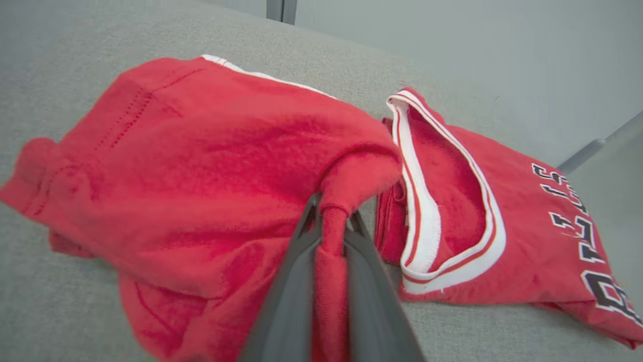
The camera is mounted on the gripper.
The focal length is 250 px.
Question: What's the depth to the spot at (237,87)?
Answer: About 5.4 inches

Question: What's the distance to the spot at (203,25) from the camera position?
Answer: About 11.4 inches

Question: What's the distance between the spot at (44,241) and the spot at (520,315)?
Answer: About 11.6 inches

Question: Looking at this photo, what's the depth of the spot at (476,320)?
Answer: About 6.2 inches

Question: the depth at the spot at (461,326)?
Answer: About 6.1 inches

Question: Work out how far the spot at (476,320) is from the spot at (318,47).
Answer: About 12.9 inches

